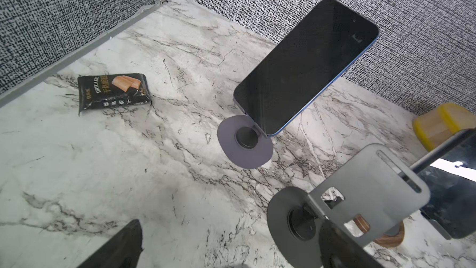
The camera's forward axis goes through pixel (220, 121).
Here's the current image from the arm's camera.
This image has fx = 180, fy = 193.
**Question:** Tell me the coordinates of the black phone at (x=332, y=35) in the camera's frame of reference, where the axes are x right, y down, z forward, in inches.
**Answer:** (4.2, -3.4, 7.2)

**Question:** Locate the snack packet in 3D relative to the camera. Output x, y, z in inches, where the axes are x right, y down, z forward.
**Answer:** (-5.1, -1.6, 8.4)

